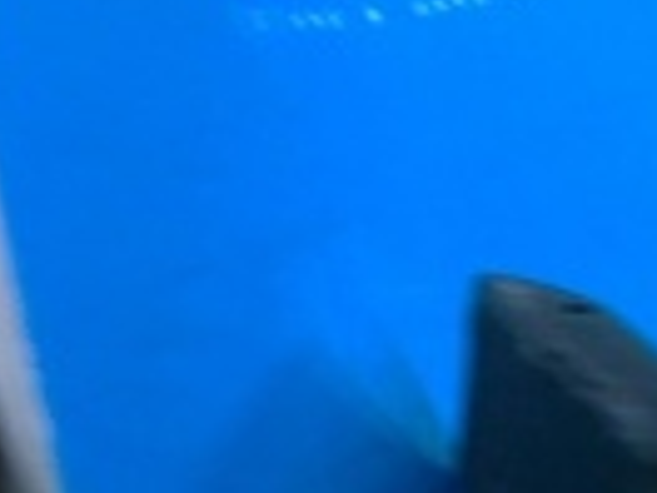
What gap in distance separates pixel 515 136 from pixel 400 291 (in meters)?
0.037

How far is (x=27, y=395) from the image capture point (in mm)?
85

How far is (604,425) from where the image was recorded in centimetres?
7.3

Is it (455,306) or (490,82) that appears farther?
(490,82)

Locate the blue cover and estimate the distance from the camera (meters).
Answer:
(569, 77), 0.156 meters

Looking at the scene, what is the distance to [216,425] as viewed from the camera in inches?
3.44

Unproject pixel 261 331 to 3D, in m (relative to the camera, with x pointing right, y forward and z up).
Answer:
(-0.006, 0.094, -0.007)

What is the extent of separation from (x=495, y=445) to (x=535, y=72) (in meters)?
0.074

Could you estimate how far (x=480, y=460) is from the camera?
0.090m

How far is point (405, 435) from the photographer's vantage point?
97mm

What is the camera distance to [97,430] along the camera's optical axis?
0.273ft

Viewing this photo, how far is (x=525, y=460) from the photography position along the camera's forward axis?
0.083 metres

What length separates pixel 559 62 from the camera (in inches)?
6.18

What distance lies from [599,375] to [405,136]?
1.98 inches

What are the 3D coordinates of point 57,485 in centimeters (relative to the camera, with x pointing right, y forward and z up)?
(-2.1, 8.3, -1.9)
